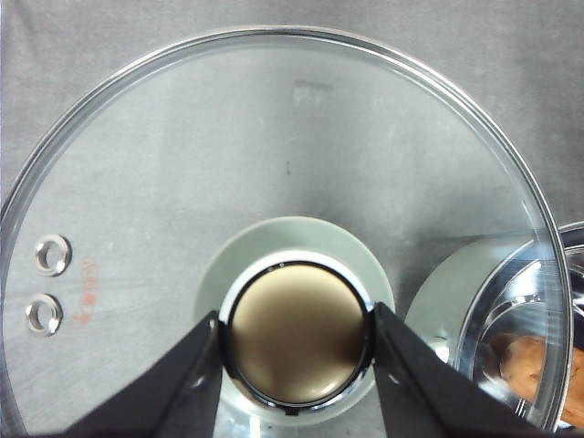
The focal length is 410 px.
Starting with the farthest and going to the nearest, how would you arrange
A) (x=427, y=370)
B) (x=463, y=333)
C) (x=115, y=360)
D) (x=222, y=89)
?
(x=222, y=89) → (x=115, y=360) → (x=463, y=333) → (x=427, y=370)

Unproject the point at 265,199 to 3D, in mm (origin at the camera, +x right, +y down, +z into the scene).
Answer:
(-41, -20, 439)

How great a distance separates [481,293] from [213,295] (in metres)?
0.252

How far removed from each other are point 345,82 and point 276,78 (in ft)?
0.241

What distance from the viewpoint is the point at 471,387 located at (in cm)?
8.3

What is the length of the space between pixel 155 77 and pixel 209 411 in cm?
12.9

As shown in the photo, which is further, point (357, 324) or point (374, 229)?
point (374, 229)

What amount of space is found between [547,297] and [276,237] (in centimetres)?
12.8

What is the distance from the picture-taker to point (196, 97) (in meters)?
0.438

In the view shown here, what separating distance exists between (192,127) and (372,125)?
0.632 feet

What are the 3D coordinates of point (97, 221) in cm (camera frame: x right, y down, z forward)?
(-20.8, 0.3, 41.9)

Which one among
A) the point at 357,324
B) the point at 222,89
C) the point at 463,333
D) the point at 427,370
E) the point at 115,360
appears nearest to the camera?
the point at 427,370

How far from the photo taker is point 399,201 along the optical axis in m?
0.441

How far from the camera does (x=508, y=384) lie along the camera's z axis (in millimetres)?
321

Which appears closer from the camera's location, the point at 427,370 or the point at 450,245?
the point at 427,370

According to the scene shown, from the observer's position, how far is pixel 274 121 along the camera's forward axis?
17.55 inches

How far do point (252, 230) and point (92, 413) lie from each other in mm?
70

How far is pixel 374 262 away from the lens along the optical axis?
14.5 centimetres

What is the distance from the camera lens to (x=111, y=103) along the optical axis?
0.552ft

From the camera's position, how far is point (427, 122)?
1.465 feet

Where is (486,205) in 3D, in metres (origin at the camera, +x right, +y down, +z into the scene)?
(0.187, -0.013, 0.425)

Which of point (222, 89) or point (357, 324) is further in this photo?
point (222, 89)

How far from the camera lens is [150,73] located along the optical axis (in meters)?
0.168
